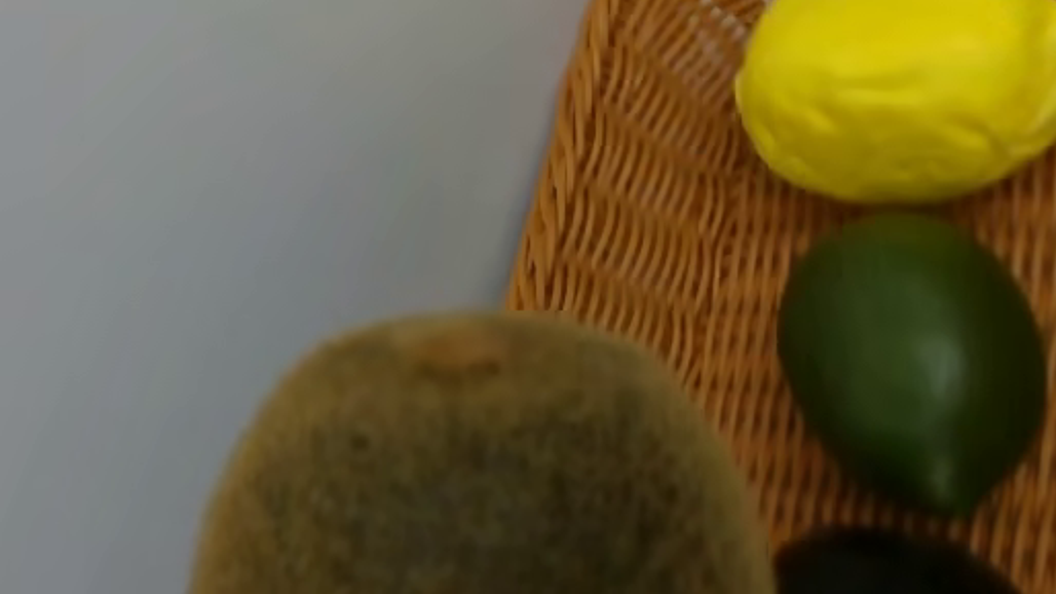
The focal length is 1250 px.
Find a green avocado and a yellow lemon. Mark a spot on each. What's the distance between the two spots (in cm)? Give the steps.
Green avocado: pixel (913, 354), depth ≈ 26.5 cm
Yellow lemon: pixel (907, 72), depth ≈ 29.1 cm
Gap in the image plane ≈ 6.6 cm
Depth gap = 29.1 − 26.5 = 2.6 cm
Distance = √(gap in the image plane² + depth gap²) = √(6.6² + 2.6²) = 7.1 cm
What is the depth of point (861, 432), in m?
0.27
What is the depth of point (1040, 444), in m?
0.30
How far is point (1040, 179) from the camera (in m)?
0.32
